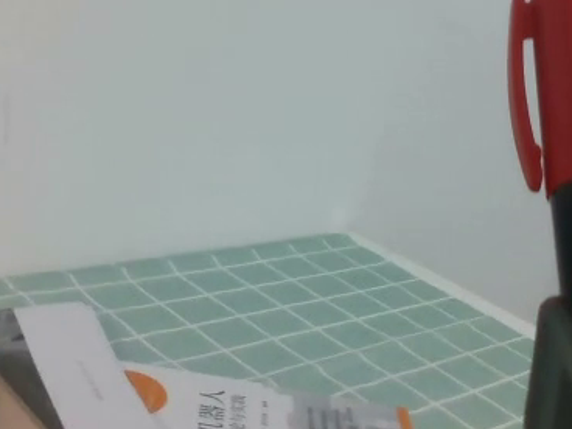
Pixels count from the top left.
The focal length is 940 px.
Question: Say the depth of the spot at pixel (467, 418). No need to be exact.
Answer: 0.64 m.

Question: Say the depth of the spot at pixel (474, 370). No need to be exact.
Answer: 0.71 m.

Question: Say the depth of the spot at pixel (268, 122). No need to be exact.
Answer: 0.82 m.

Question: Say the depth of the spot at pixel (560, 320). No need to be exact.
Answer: 0.11 m.

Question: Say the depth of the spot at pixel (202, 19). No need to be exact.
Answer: 0.73 m.

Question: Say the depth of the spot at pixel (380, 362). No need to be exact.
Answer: 0.69 m.

